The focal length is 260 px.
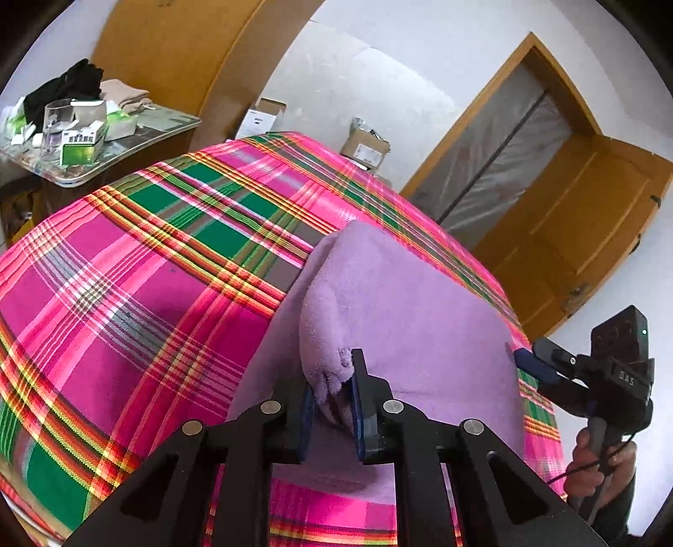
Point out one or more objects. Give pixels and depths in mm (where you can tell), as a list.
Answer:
- glass (57, 126)
- purple fleece garment (400, 295)
- cardboard box (366, 147): 1120 mm
- cluttered side table (126, 147)
- wooden door (589, 219)

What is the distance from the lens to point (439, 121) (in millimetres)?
1087

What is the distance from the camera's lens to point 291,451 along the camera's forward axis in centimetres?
6.3

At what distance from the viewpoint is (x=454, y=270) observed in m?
0.480

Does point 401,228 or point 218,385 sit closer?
point 218,385

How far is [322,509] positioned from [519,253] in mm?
1732

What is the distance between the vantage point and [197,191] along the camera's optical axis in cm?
21.3

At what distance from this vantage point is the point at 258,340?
15.2 cm

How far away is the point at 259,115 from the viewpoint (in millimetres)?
1035

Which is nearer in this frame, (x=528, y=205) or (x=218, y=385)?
(x=218, y=385)

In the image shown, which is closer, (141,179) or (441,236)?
(141,179)

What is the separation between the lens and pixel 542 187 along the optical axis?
51.46 inches

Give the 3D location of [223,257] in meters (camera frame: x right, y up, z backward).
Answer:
(-0.083, 0.024, -0.179)

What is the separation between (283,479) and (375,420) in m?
0.069

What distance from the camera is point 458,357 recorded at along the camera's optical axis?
0.168 m

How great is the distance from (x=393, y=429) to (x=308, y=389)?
0.035 metres

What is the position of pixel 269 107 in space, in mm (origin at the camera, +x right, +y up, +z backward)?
(-337, 935, -1067)

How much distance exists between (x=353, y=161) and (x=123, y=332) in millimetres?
1245
